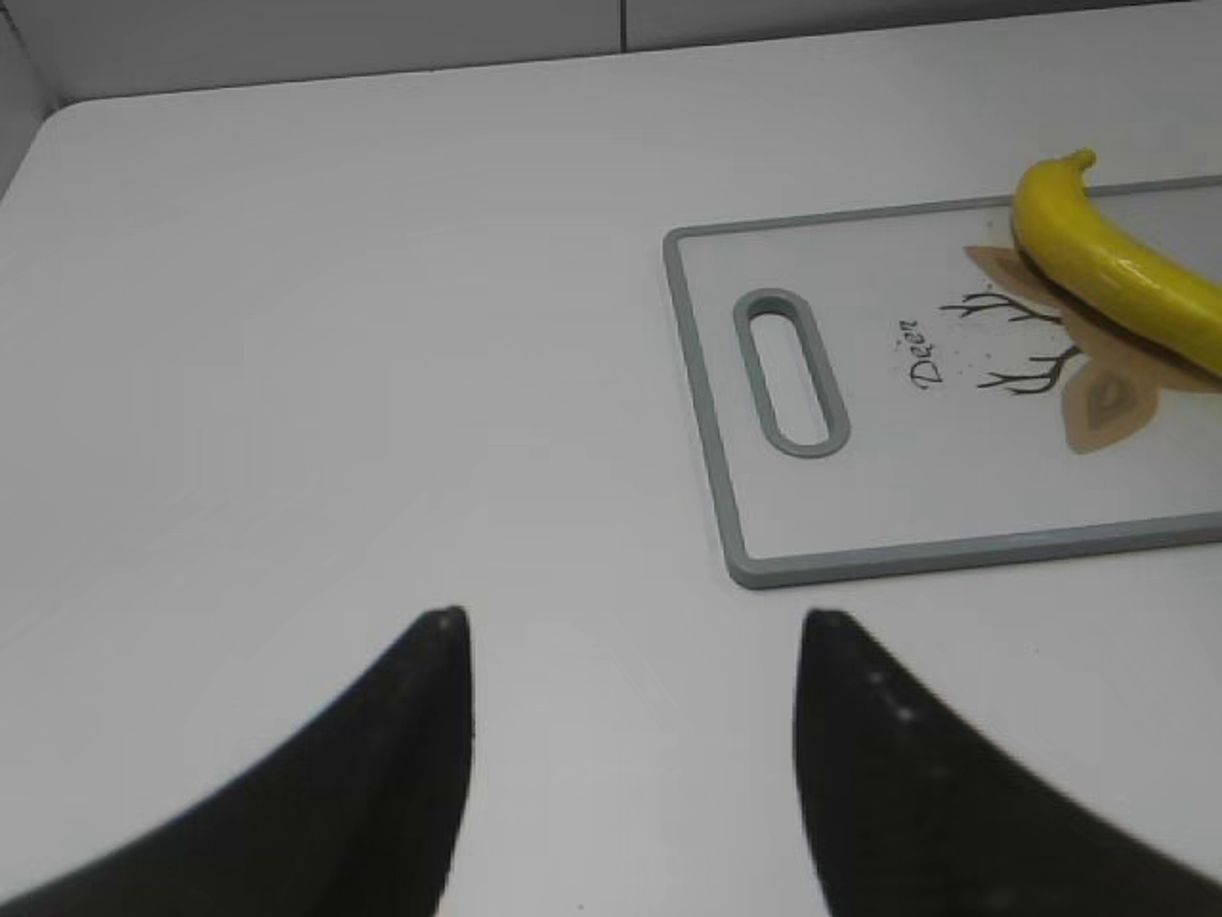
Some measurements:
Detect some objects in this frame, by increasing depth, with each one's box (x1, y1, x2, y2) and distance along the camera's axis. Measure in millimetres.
- white cutting board: [664, 178, 1222, 588], 424 mm
- yellow banana: [1014, 149, 1222, 374], 429 mm

